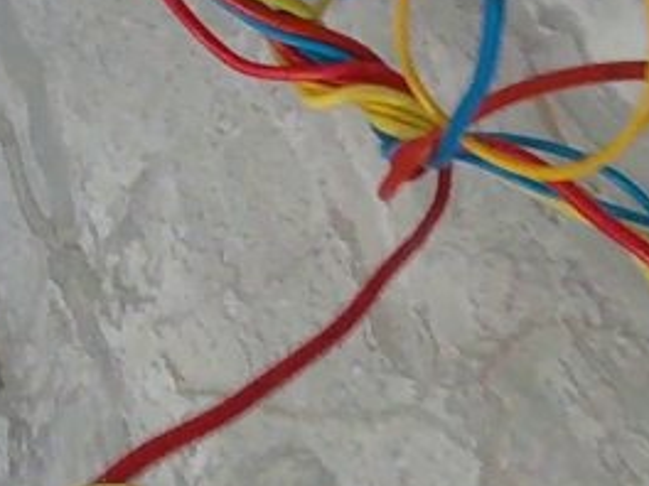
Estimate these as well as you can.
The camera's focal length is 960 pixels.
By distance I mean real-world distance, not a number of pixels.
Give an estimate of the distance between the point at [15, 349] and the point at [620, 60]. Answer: 7.6 inches.
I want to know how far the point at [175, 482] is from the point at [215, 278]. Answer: 2.0 inches.
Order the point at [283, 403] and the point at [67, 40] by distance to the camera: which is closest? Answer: The point at [283, 403].
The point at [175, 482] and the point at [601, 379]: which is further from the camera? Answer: The point at [175, 482].
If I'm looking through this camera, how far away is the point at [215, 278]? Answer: 9.9 inches.
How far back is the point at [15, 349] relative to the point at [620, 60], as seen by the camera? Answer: 3.7 inches.
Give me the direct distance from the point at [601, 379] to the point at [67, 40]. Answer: 8.2 inches.
